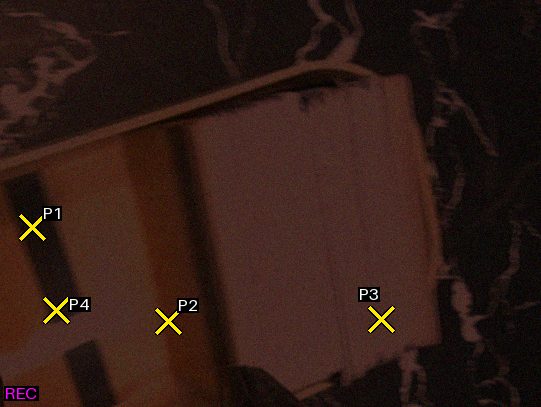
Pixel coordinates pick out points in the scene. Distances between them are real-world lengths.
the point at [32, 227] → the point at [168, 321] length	5.7 cm
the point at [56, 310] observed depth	23.2 cm
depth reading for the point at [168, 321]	24.6 cm
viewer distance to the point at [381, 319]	22.7 cm
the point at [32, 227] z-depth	22.7 cm
